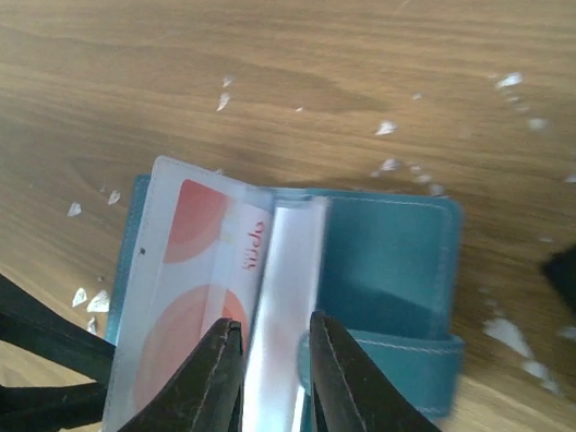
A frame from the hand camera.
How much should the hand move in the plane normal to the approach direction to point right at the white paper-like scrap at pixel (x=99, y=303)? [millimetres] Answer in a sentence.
To center the white paper-like scrap at pixel (x=99, y=303) on the tool axis, the gripper moves 94 millimeters to the left and 80 millimeters down.
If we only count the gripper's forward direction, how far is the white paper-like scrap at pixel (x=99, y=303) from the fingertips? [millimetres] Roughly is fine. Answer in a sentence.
The gripper's remaining advance to be level with the white paper-like scrap at pixel (x=99, y=303) is 107 millimeters.
